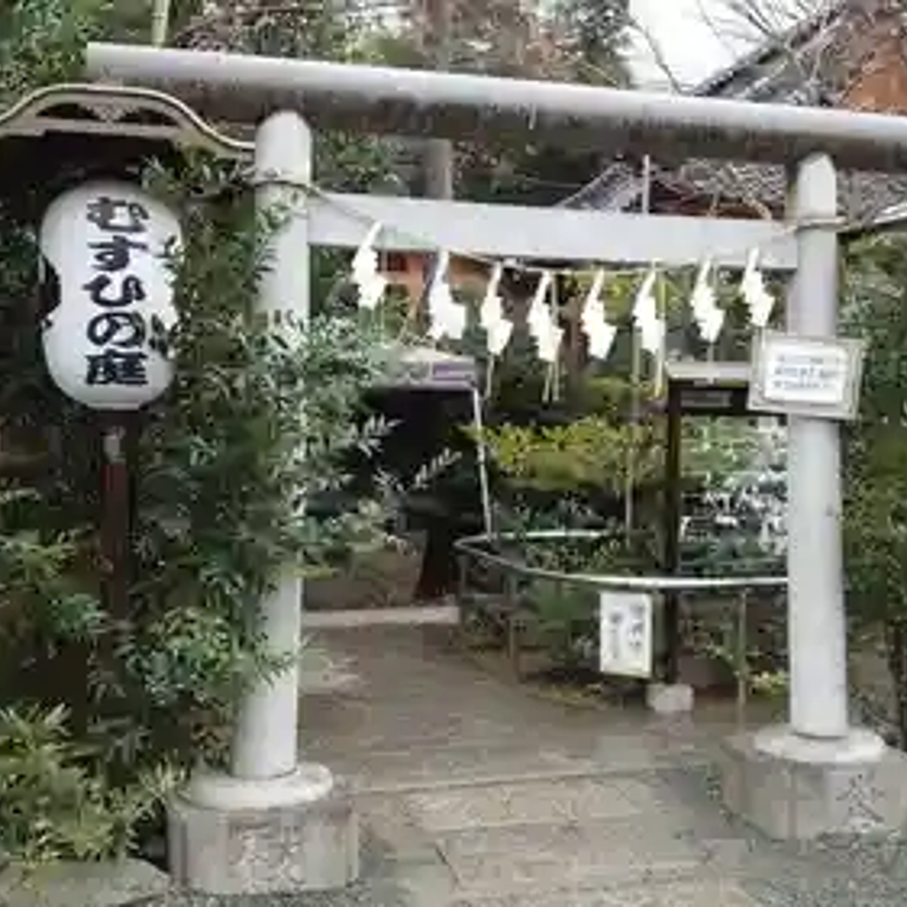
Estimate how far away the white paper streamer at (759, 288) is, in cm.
612.9
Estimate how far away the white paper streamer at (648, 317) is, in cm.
600.8
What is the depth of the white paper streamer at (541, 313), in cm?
580.5
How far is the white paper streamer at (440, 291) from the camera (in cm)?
558.0
